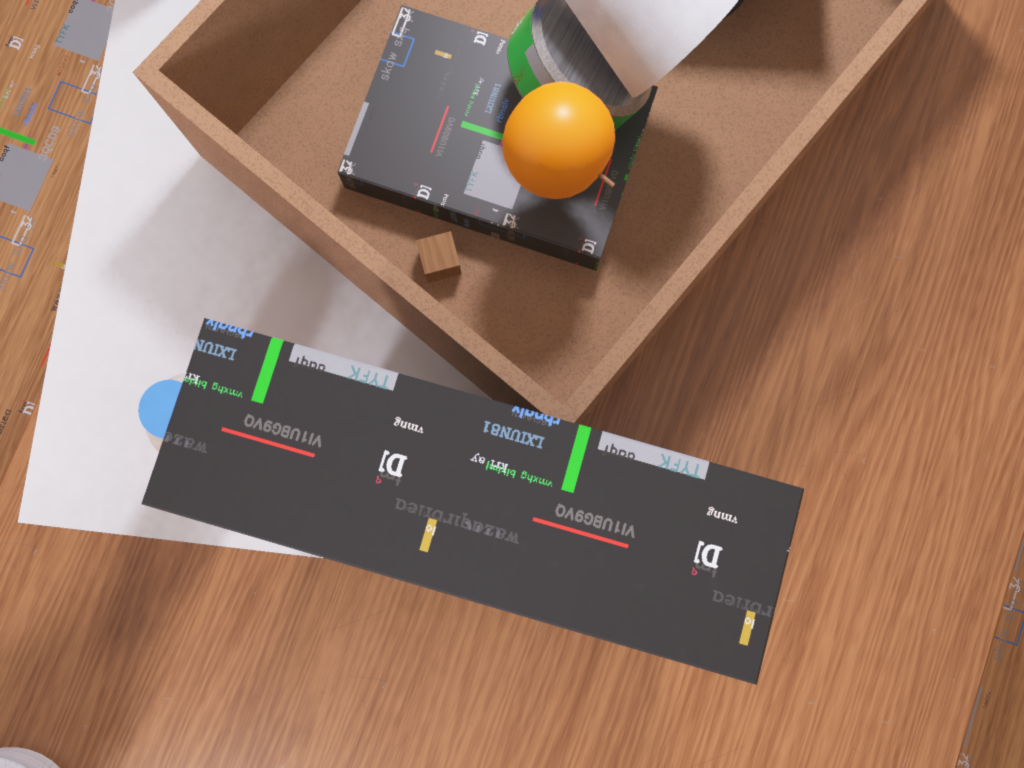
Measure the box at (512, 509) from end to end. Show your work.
Real size ≈ 20.0 cm
Edges: (172, 413), (780, 586)
Apparent size = sqrt((780 - 172)^2 + (586 - 413)^2) = 632 px
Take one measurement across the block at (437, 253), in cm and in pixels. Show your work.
Real size ≈ 2.6 cm
Edges: (433, 236), (444, 278)
Apparent size = sqrt((444 - 433)^2 + (278 - 236)^2) = 43 px
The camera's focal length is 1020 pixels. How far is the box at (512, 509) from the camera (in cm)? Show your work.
Depth = focal length * real size / apparent size = 1020 * 20.0 / 632 = 32.3 cm
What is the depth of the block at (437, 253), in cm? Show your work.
Depth = focal length * real size / apparent size = 1020 * 2.6 / 43 = 61.7 cm
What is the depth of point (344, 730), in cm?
60.8
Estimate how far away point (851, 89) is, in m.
0.54
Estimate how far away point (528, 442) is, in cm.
32.5
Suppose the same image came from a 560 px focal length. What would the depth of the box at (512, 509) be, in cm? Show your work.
Depth = focal length * real size / apparent size = 560 * 20.0 / 632 = 17.7 cm
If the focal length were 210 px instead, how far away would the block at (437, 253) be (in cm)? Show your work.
Depth = focal length * real size / apparent size = 210 * 2.6 / 43 = 12.7 cm
